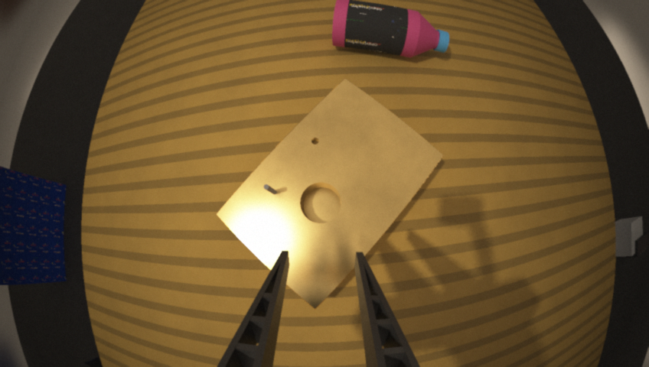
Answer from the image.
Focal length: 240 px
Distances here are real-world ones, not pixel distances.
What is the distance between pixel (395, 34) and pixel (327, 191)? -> around 19.7cm
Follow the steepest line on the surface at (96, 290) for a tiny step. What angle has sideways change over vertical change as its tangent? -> around 90 deg
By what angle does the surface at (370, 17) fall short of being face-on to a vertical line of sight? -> around 29 deg
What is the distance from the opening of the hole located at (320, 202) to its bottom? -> around 2.5cm
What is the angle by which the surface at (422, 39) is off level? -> around 62 deg
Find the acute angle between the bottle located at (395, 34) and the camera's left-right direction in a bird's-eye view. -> around 9 deg
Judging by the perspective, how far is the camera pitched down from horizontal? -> around 79 deg
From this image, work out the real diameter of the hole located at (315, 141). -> around 0.7cm
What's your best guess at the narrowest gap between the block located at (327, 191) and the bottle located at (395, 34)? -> around 6.8cm
